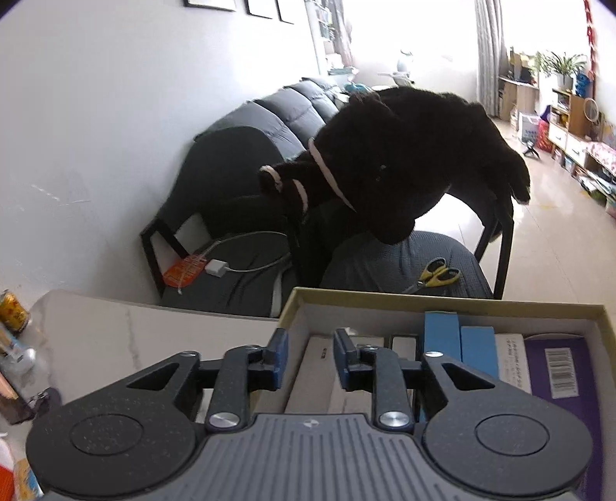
est. distance the spot at x=320, y=18 to the white carton @ x=314, y=387: 4059 mm.
camera-to-white carton @ x=314, y=387 distance: 184 mm.
lens-to-spot at x=320, y=18 distance: 2829 mm.
the spot at x=489, y=120/the yellow cardboard box @ x=443, y=301 closer to camera: The yellow cardboard box @ x=443, y=301.
distance from camera to the spot at x=391, y=25: 3068 mm.
